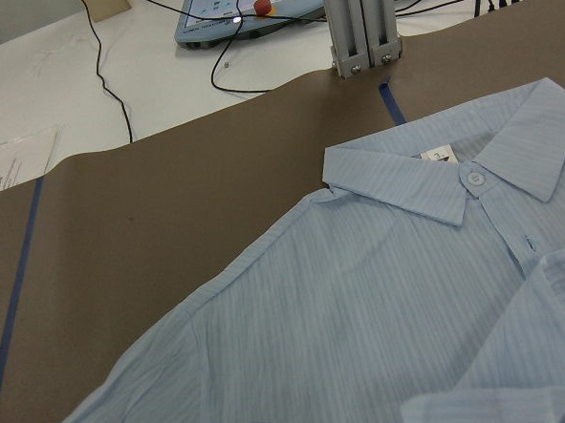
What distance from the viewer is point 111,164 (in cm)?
50.0

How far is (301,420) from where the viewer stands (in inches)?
11.29

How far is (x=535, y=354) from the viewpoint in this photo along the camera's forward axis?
265 millimetres

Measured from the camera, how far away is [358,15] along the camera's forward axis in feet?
1.356

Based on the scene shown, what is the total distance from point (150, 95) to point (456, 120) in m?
0.537

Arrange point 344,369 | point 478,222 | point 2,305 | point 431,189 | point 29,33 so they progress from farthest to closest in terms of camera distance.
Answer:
1. point 29,33
2. point 2,305
3. point 431,189
4. point 478,222
5. point 344,369

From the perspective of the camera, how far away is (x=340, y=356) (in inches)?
11.95

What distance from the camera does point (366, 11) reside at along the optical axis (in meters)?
0.412

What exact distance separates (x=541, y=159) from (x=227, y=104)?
1.507 feet

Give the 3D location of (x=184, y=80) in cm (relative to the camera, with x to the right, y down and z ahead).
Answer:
(-16.5, -22.2, 75.1)

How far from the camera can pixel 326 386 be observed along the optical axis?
29.5cm

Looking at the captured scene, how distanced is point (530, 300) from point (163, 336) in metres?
0.268

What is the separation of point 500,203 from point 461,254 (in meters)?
0.054

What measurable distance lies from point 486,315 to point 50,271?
1.268 feet

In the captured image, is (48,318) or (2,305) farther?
(2,305)

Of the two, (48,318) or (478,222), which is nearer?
(478,222)

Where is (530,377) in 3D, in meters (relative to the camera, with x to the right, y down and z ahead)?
(0.146, 0.098, 0.259)

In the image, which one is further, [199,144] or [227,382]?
[199,144]

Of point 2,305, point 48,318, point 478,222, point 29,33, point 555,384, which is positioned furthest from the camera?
point 29,33

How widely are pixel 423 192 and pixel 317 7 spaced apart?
48.1 cm

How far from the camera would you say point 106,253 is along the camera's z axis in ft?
1.391

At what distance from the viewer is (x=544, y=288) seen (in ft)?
0.945

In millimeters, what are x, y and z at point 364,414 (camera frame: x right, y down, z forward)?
(51, 128, 276)
